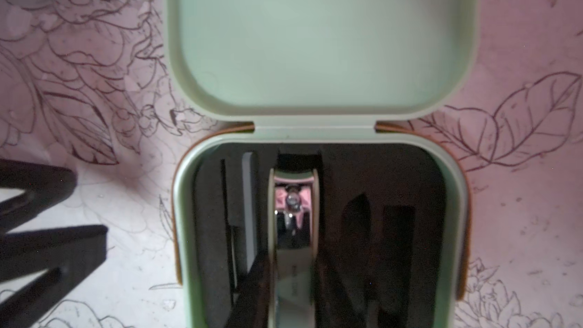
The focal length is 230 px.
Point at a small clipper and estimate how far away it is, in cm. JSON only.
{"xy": [293, 206], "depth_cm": 8.3}
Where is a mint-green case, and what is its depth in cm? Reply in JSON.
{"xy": [321, 24], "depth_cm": 8.8}
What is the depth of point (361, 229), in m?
0.098
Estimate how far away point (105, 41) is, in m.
0.102
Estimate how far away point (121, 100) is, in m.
0.106
